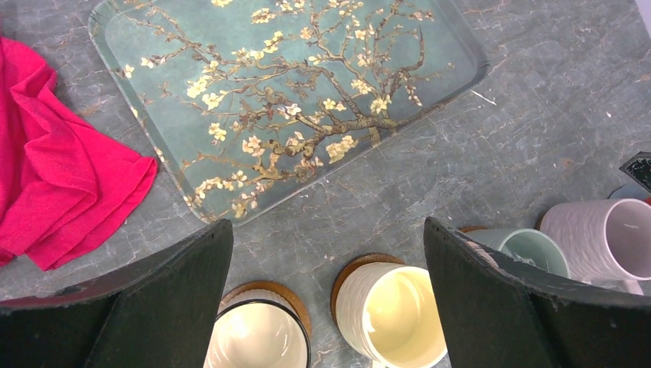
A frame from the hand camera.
Give the horizontal offset in the image from the fingertips to the pink cup. Report lengths in cm. Answer in a sentence.

Relative to the jaws, the side-to-side position of the pink cup is 29.6 centimetres right.

Would a 7 centimetres advance of the TCP along its approach vector fall short of the pink cup? Reply YES or NO.

YES

